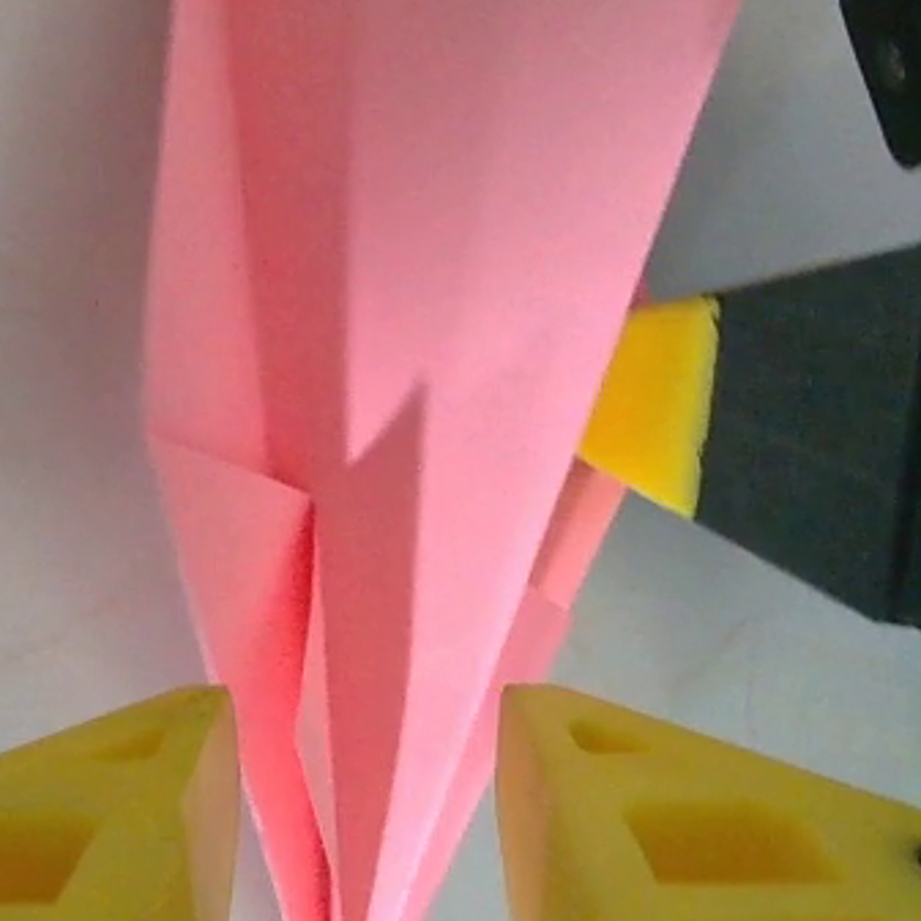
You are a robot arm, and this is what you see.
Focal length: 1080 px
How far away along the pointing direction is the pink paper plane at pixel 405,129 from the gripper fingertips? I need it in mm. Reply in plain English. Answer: The along-axis distance from the fingertips to the pink paper plane at pixel 405,129 works out to 64 millimetres.
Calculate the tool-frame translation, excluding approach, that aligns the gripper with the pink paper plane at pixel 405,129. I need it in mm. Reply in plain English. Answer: To line the gripper up with the pink paper plane at pixel 405,129 in its own frame, it should move 5 millimetres right and 37 millimetres up.
